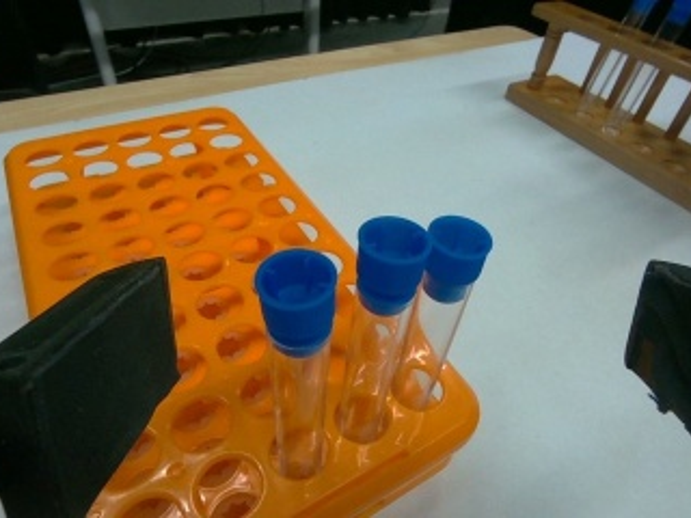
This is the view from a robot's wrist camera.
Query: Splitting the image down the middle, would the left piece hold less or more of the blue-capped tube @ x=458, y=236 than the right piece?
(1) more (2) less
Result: 2
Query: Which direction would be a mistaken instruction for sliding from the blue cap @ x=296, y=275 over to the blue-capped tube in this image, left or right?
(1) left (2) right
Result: 1
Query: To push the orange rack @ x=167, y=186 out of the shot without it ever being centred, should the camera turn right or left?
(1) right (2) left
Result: 1
